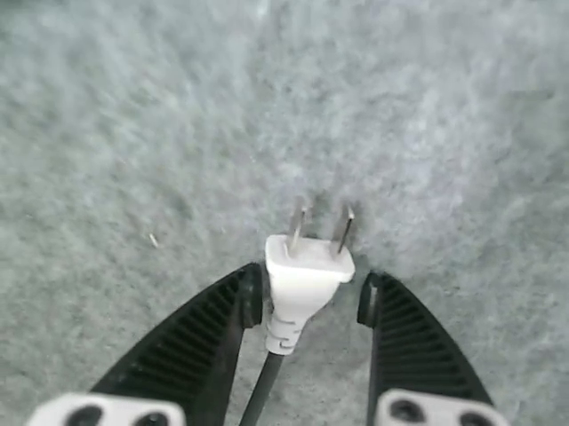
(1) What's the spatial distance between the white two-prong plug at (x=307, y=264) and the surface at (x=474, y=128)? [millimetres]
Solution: Roughly 56mm.
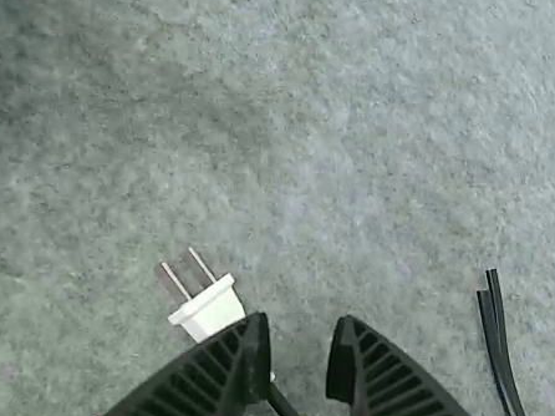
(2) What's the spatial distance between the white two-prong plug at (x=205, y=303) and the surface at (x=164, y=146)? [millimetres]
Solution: Roughly 64mm.
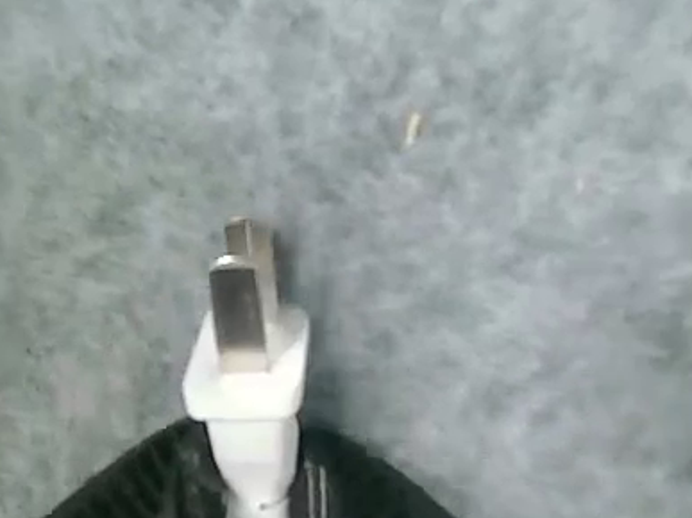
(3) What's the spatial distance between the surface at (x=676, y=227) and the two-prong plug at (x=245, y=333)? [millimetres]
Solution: Roughly 57mm.
